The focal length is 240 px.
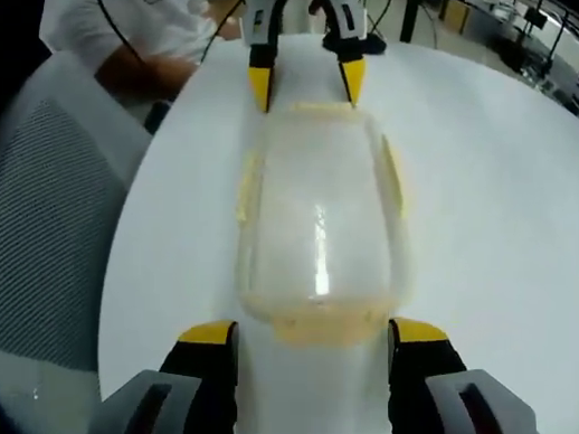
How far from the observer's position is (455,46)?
192.8cm

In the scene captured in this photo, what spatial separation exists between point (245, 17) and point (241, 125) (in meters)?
0.11

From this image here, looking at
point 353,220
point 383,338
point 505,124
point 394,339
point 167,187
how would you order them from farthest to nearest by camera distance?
point 505,124
point 167,187
point 353,220
point 383,338
point 394,339

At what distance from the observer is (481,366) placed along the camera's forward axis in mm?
99

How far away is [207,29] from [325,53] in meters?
0.48

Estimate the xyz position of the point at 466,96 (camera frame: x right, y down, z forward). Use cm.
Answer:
(25.2, -17.4, 23.7)

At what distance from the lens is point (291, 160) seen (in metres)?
0.19

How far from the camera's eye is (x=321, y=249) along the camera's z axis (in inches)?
5.98

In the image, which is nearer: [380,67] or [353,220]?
[353,220]

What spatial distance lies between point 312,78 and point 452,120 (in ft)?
0.57

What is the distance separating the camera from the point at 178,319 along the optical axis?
0.14 metres

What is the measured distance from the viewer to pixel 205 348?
80 mm

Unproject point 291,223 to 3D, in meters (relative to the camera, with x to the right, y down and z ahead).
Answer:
(0.001, 0.004, 0.162)

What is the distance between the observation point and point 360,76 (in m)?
0.18

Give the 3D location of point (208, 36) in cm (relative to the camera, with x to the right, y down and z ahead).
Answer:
(-24.6, -50.6, 49.9)

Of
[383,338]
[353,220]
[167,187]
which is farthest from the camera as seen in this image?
[167,187]

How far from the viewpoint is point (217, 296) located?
0.14 metres

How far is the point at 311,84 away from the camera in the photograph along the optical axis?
0.24m

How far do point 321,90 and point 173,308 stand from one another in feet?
0.83

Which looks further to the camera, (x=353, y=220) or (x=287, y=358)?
(x=353, y=220)

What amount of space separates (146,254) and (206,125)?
5.44 inches

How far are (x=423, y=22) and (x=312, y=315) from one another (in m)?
4.23

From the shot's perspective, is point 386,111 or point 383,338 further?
point 386,111
